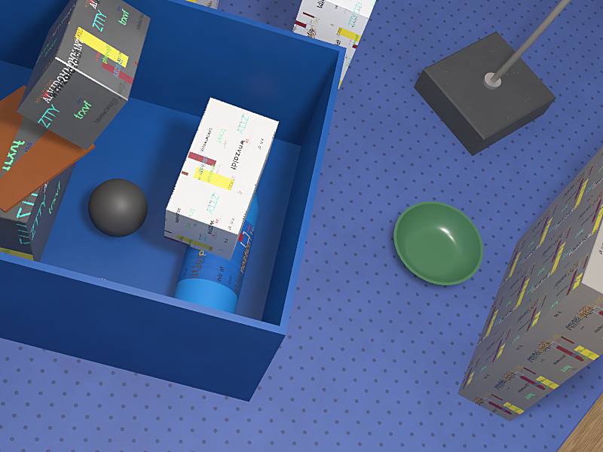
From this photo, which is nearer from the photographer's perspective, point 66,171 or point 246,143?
point 246,143

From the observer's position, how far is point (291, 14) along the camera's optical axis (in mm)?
1151

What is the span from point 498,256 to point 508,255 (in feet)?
0.04

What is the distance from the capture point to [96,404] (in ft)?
2.91

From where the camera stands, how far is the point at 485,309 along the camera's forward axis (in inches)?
40.20

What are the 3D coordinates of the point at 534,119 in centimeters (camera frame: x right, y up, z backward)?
(27.4, 12.5, -115.4)

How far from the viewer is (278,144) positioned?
1058mm

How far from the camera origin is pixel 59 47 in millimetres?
811

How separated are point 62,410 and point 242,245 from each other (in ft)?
0.73

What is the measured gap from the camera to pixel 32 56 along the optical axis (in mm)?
1015

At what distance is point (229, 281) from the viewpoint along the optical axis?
35.77 inches

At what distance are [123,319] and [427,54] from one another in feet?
1.79

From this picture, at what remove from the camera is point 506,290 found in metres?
0.99

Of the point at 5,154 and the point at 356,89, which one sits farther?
the point at 356,89

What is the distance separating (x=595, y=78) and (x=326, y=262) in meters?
0.45

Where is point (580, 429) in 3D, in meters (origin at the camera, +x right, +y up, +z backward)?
(0.562, -0.409, -1.976)
